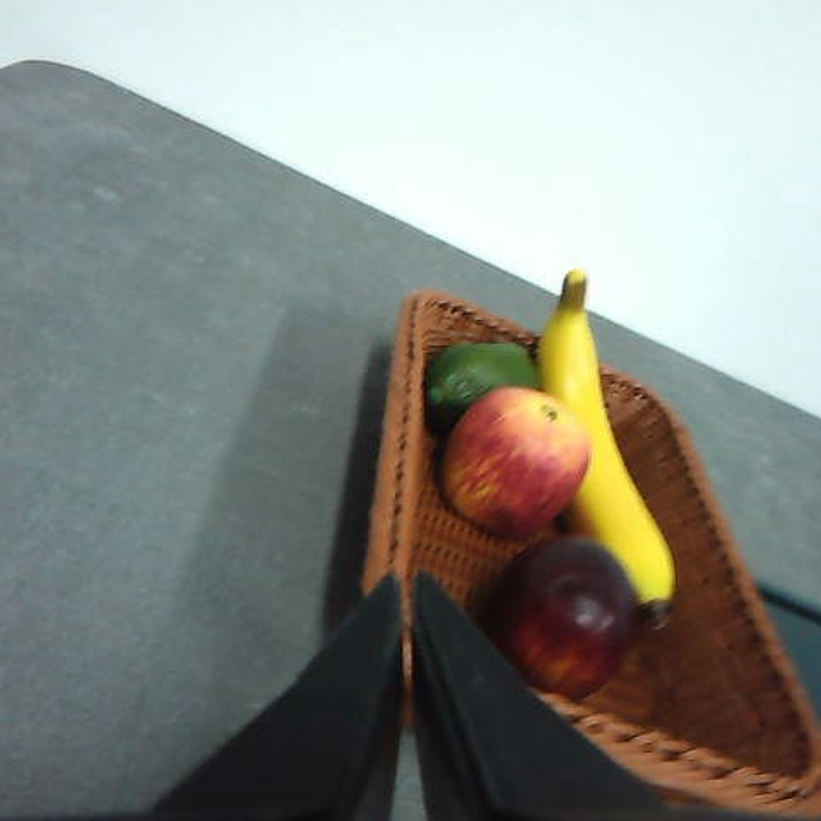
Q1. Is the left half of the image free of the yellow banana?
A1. yes

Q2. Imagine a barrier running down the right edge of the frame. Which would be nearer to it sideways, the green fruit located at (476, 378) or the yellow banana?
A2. the yellow banana

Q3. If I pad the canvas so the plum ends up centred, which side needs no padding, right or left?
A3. left

